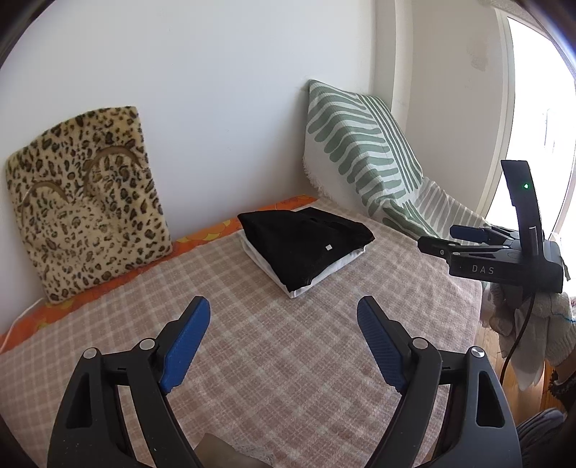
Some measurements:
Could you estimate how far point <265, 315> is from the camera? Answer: 320mm
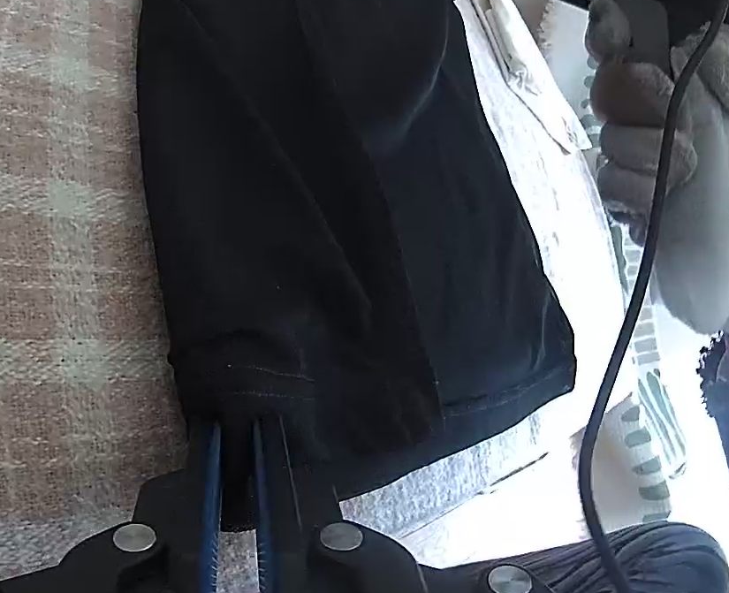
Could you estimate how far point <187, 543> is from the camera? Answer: 76mm
